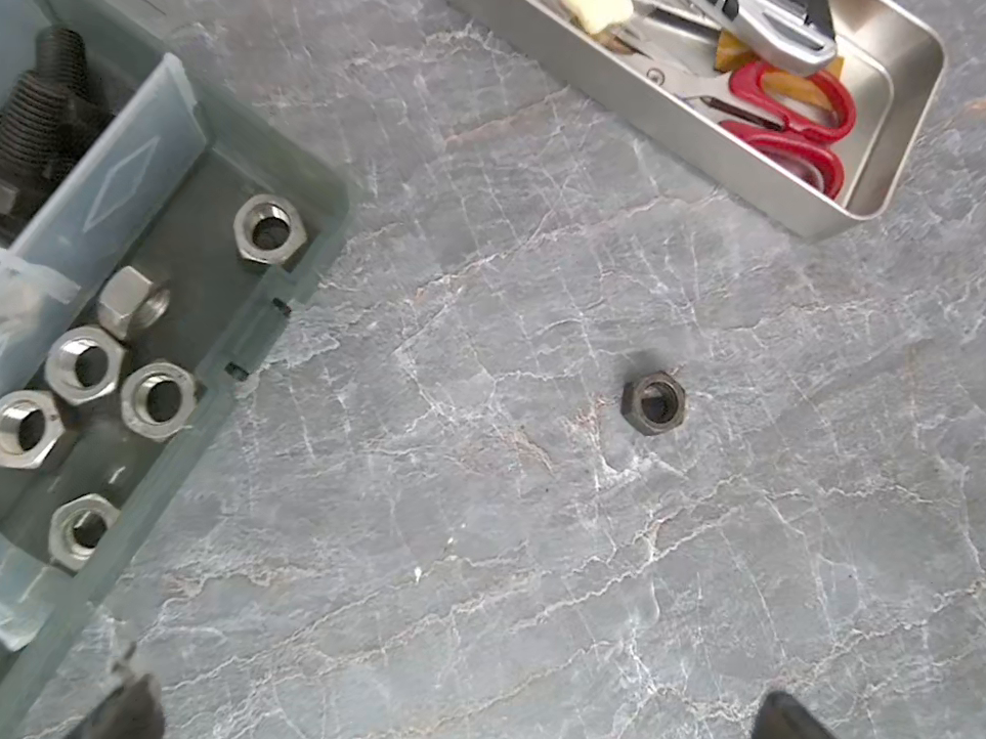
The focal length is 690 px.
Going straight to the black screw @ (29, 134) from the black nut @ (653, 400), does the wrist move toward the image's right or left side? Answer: left
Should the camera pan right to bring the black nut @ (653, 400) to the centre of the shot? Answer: yes
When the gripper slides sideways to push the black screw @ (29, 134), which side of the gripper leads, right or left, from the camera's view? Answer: left
